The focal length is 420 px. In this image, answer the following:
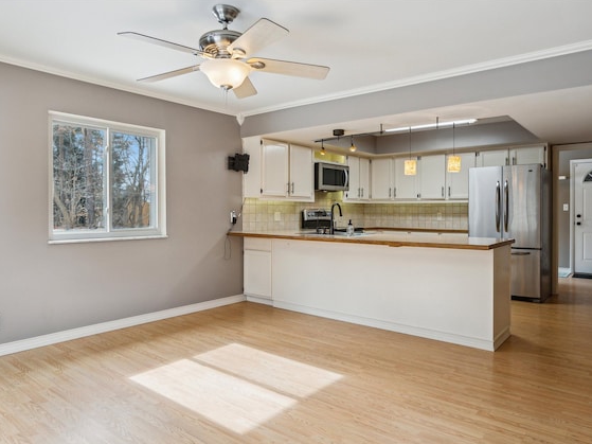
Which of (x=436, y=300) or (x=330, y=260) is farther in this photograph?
(x=330, y=260)

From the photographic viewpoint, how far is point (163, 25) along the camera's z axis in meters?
2.82

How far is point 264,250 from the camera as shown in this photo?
5185mm

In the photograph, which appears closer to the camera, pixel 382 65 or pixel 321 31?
pixel 321 31

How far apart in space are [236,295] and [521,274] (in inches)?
144

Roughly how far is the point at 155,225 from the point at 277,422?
2869 mm

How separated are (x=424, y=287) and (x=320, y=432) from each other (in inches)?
79.8

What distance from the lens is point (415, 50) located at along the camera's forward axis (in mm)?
3188

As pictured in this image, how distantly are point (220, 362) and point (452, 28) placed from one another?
288 centimetres

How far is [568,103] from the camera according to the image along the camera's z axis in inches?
139

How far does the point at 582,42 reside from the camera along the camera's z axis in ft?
9.81

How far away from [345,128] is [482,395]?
3.05 metres

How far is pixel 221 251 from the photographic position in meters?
5.19

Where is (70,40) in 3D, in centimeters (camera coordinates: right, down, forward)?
(-163, -131, 307)

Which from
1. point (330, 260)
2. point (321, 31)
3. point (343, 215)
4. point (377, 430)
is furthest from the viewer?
point (343, 215)

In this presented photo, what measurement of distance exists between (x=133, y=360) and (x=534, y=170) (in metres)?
4.96

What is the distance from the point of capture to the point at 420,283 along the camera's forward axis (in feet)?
12.7

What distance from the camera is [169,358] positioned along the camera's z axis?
3.32 m

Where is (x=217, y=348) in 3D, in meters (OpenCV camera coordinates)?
(-0.66, 1.06, 3.56)

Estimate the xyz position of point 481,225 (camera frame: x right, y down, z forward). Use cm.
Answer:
(246, 4, 559)

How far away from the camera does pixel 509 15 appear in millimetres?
2607

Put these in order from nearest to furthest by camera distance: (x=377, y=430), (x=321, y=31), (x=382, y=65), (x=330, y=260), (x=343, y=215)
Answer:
(x=377, y=430)
(x=321, y=31)
(x=382, y=65)
(x=330, y=260)
(x=343, y=215)

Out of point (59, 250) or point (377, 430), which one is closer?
point (377, 430)
